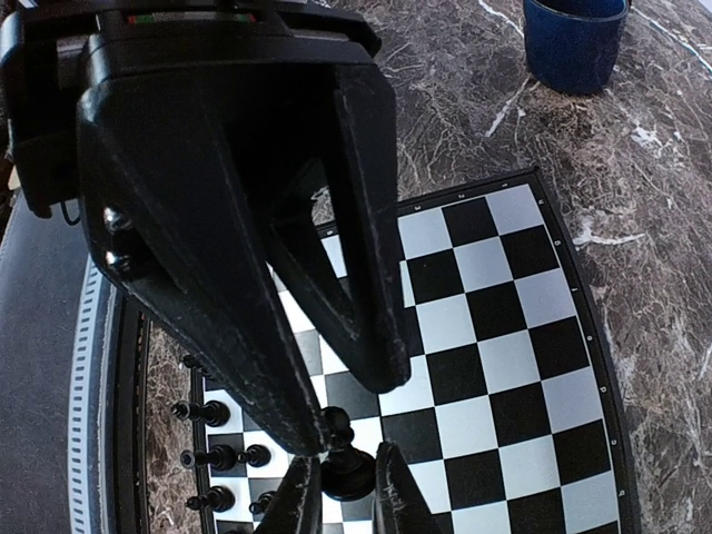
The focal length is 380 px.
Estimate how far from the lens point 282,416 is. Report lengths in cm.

Point 282,416 sits about 6.8 centimetres away.

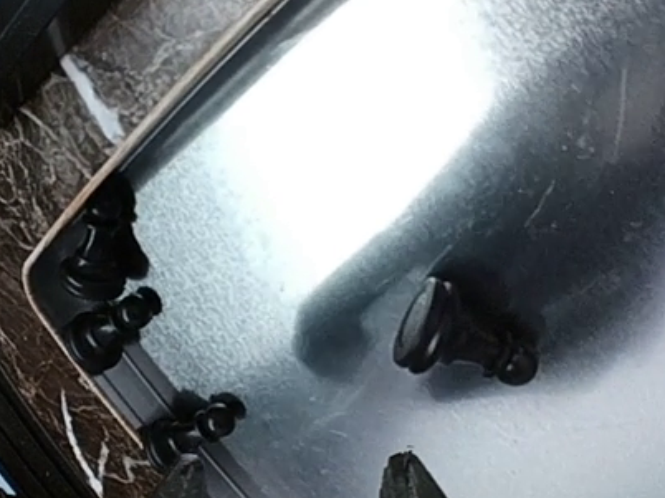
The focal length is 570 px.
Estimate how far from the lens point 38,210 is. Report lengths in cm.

Point 38,210 sits about 13.4 centimetres away.

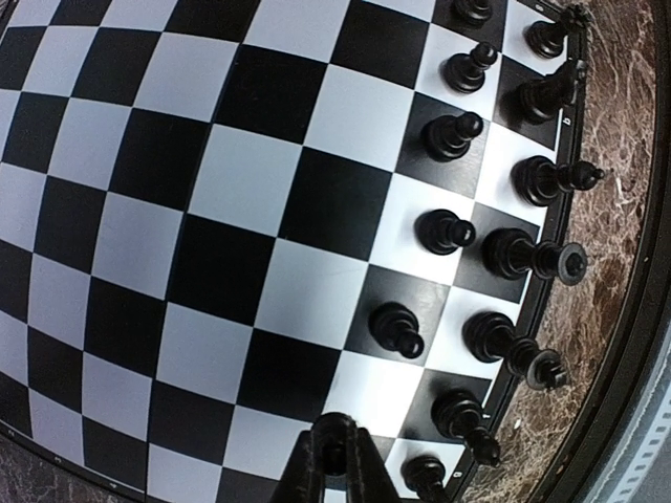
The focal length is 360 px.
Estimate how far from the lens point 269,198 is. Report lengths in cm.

Point 269,198 sits about 11.6 centimetres away.

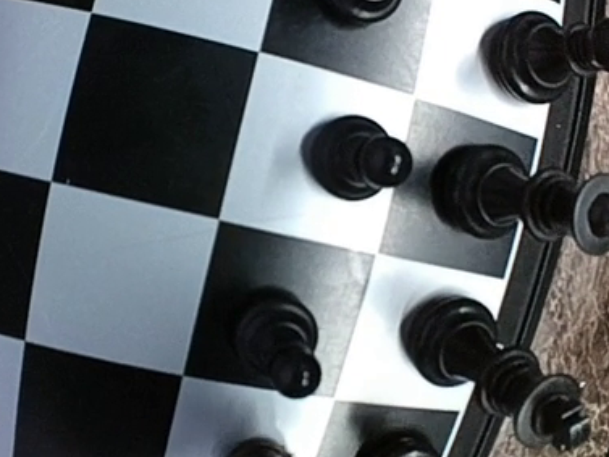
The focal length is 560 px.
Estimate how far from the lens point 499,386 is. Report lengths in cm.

Point 499,386 sits about 8.8 centimetres away.

